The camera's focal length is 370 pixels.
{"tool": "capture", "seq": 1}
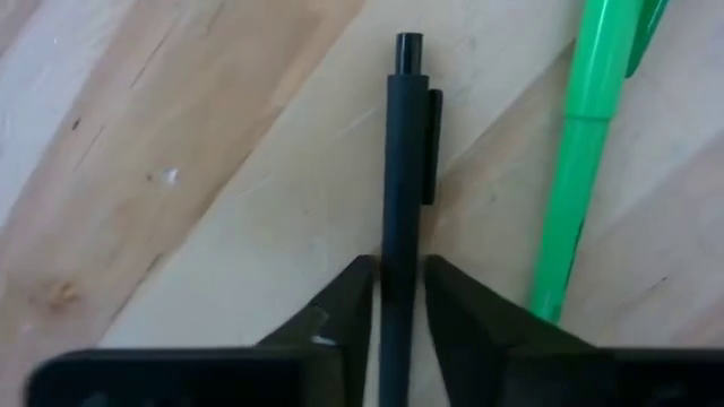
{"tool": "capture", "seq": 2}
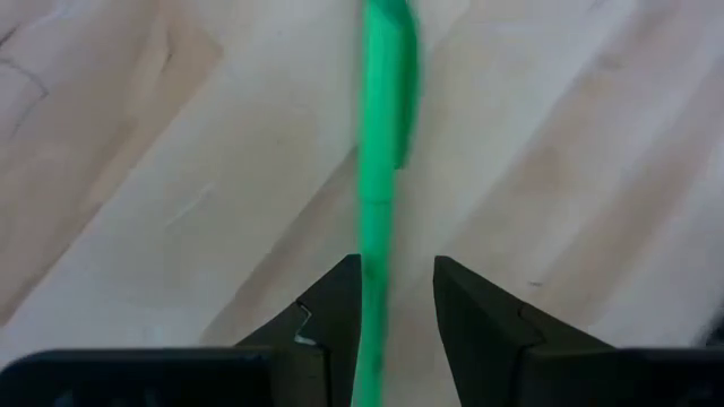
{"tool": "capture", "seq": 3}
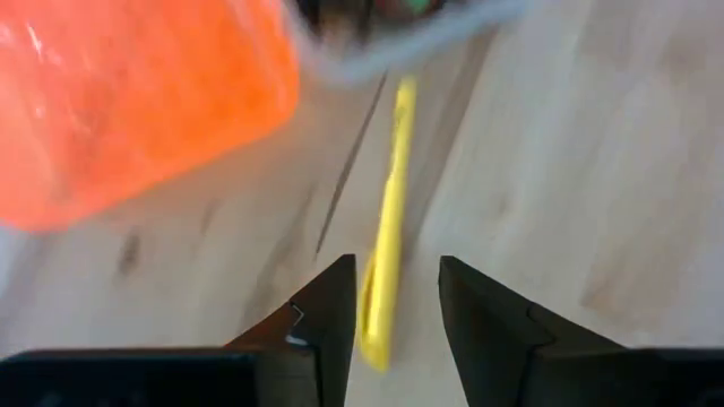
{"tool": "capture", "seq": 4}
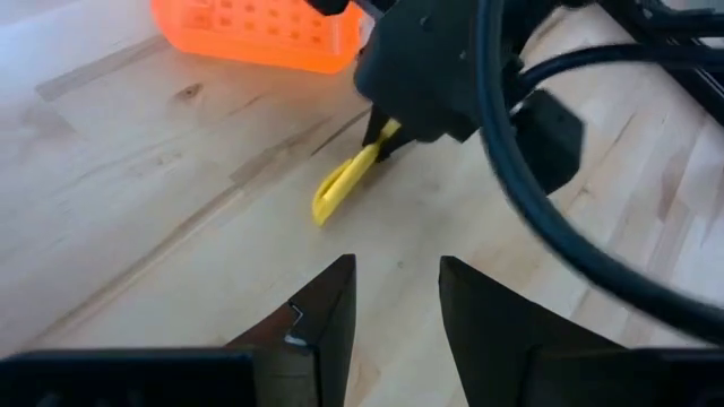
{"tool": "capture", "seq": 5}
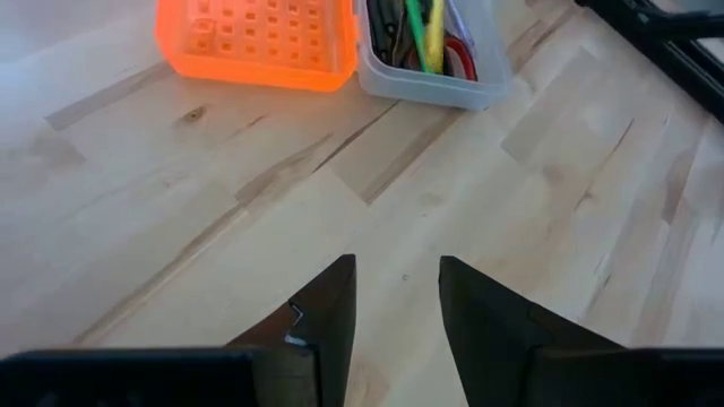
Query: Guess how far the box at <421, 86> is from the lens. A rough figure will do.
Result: Somewhere near 28 cm.
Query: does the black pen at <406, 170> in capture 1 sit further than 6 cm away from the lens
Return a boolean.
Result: true
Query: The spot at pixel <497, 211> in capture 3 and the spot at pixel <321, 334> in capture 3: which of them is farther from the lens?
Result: Probably the spot at pixel <497, 211> in capture 3.
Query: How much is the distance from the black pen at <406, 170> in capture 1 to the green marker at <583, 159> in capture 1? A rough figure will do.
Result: I get 4 cm.
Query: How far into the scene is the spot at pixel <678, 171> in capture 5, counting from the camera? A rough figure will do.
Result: It's 39 cm away.
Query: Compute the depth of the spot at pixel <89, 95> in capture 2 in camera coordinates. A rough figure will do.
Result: About 11 cm from the camera.
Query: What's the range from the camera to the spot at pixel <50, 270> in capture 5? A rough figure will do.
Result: Roughly 19 cm.
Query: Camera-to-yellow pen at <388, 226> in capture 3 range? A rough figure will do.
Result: Estimated at 19 cm.
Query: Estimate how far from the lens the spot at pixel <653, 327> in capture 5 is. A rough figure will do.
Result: That's 30 cm.
